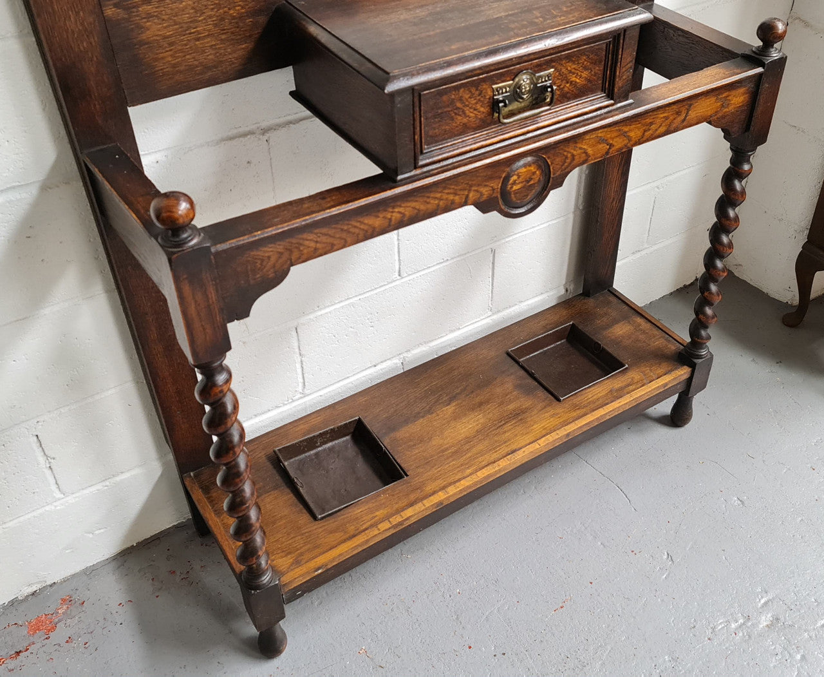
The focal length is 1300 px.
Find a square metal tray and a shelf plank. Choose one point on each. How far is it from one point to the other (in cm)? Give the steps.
Square metal tray: at (338, 466), depth ≈ 228.2 cm
Shelf plank: at (450, 435), depth ≈ 227.7 cm
Difference across the image ≈ 20.3 cm
Depth difference = 228.2 - 227.7 = 0.5 cm
Straight-line distance = √(difference across the image² + depth difference²) = √(20.3² + 0.5²) = 20.3 cm
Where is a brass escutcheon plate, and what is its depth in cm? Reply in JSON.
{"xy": [523, 96], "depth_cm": 181.3}
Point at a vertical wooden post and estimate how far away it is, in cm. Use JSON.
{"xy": [220, 406], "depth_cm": 178.9}
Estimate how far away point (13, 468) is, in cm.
206.6
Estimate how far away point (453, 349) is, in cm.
251.2
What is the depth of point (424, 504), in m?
2.144
